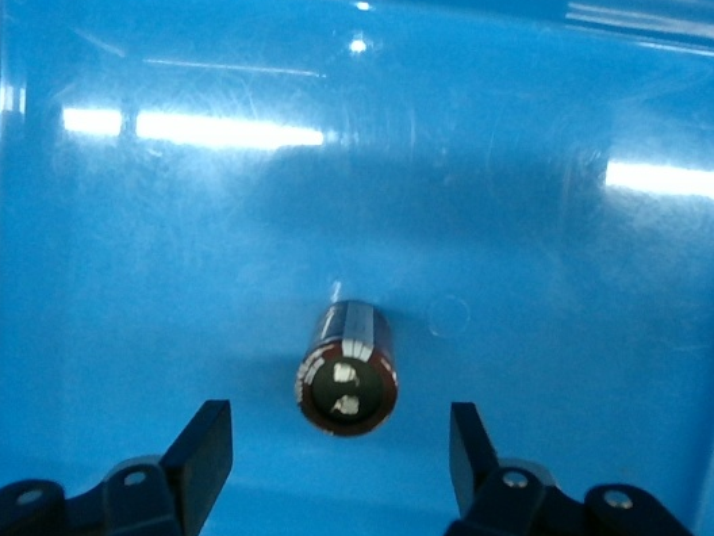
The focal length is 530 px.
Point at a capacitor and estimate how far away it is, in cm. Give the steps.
Pixel: (345, 378)
Endpoints: (299, 368), (392, 368)
Apparent span = 392 − 299 = 93 px
Physical span ≈ 2.7 cm
Depth = focal length × physical span ÷ apparent span = 530 × 2.7 ÷ 93 = 15.4 cm
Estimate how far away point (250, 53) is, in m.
0.183
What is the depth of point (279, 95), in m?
0.186
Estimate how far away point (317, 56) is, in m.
0.184
